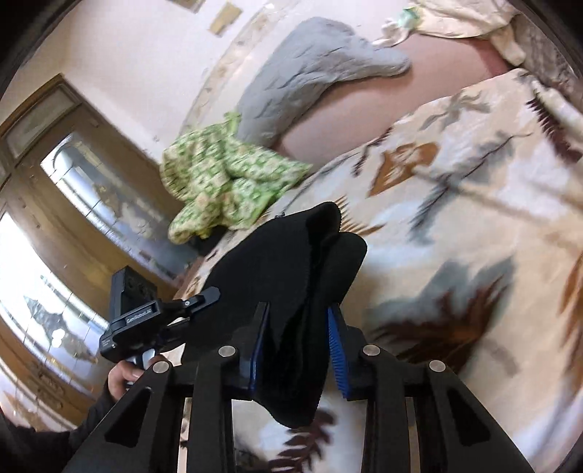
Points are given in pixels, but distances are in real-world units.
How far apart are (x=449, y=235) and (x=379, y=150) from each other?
0.284 meters

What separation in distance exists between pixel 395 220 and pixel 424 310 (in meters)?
0.133

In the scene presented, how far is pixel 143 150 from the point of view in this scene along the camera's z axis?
1183 mm

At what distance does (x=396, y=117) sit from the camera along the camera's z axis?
0.441 meters

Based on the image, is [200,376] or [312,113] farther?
[312,113]

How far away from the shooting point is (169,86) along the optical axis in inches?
33.23

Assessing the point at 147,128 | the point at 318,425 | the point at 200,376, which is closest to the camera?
the point at 200,376

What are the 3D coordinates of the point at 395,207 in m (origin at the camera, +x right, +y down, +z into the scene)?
(0.132, -0.055, 0.274)

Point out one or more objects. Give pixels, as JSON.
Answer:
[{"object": "wooden door", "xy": [73, 181]}, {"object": "black pants", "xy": [291, 262]}]

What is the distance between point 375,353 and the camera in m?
0.074

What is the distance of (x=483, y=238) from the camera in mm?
152

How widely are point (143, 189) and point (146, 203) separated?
100 mm

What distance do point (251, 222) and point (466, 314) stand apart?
61.6cm

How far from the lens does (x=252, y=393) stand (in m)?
0.066

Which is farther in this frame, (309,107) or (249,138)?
(249,138)

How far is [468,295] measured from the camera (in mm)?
138

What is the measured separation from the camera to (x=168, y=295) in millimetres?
1231

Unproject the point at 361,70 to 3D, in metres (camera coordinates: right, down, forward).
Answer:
(0.150, -0.415, 0.381)
